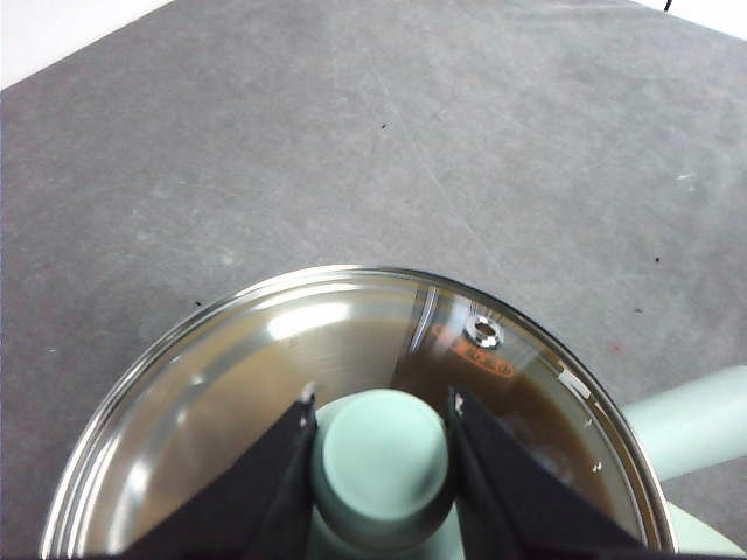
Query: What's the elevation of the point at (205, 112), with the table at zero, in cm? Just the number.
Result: 0.0
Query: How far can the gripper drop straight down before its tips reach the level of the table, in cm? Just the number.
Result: 17.7
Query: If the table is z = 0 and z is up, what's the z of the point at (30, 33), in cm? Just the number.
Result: 2.9
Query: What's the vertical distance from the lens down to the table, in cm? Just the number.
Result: 29.4
